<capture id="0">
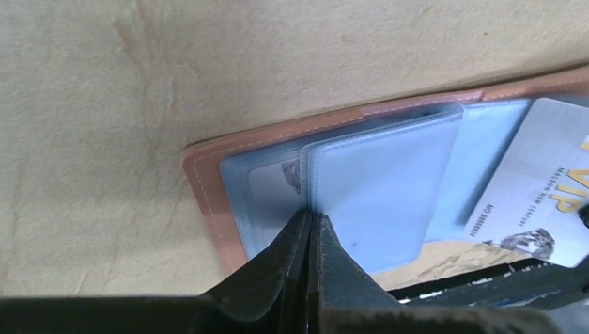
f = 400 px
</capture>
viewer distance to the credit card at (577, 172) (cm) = 14.5
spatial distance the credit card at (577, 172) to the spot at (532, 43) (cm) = 5.6
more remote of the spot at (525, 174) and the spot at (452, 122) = spot at (525, 174)
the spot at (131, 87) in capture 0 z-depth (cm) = 10.5
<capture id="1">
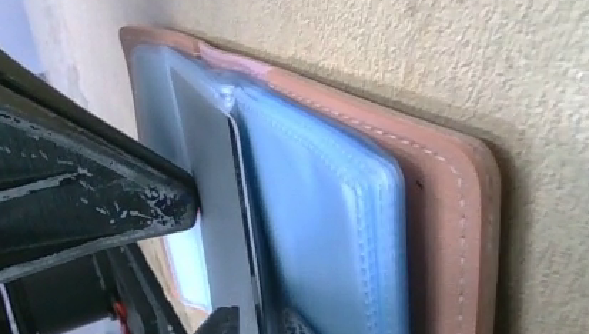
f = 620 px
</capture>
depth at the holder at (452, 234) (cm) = 8.1
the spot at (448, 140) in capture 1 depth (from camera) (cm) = 7.8
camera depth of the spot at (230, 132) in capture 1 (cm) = 13.6
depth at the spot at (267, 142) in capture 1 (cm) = 12.2
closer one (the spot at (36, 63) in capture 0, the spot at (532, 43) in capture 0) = spot at (36, 63) in capture 0
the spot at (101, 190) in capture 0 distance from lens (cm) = 12.9
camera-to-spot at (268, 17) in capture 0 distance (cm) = 9.9
